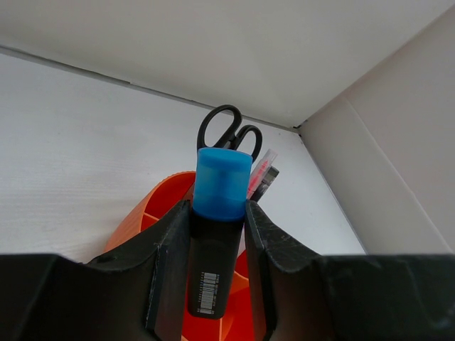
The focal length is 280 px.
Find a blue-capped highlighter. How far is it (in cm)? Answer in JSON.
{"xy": [223, 170], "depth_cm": 12.1}
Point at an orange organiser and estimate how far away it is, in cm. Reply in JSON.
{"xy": [210, 327], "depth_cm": 18.5}
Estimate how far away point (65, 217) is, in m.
0.24
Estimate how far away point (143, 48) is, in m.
0.38
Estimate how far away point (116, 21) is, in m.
0.33
